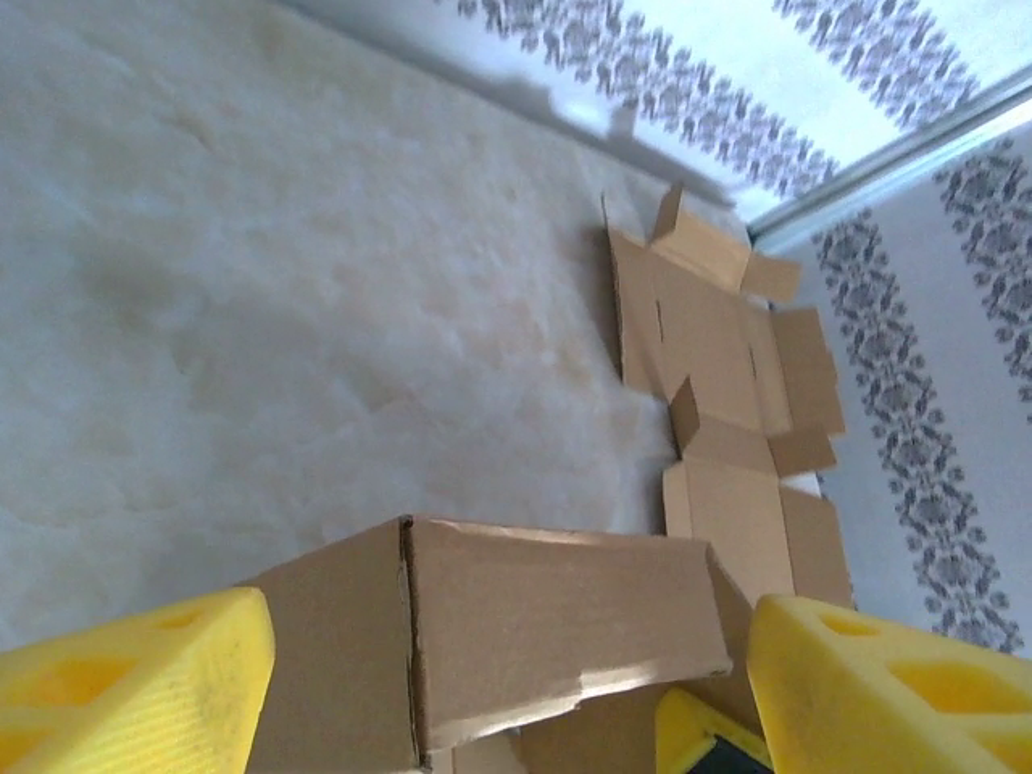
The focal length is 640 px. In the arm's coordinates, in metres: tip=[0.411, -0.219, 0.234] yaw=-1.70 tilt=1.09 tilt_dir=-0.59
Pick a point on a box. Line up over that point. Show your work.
Box: pixel (431, 636)
Spot straight below the gripper: (143, 667)
Gap right in the picture ~ 0.018 m
Gap up in the picture ~ 0.002 m
Picture right, in the arm's axes = (cos(yaw), sin(yaw)) = (cos(-1.70), sin(-1.70)) = (-0.129, -0.992)
Picture up, in the arm's axes = (-sin(yaw), cos(yaw)) = (0.992, -0.129)
Move = gap right * picture right + gap up * picture up = 0.018 * (-0.129, -0.992) + 0.002 * (0.992, -0.129) = (0.000, -0.018) m
Target = tip + move = (0.411, -0.219) + (0.000, -0.018) = (0.411, -0.237) m
Distance to move = sqrt(0.000**2 + (-0.018)**2) = 0.018 m
Already lined up (within 0.02 m)? 0.018 < 0.02, so yes
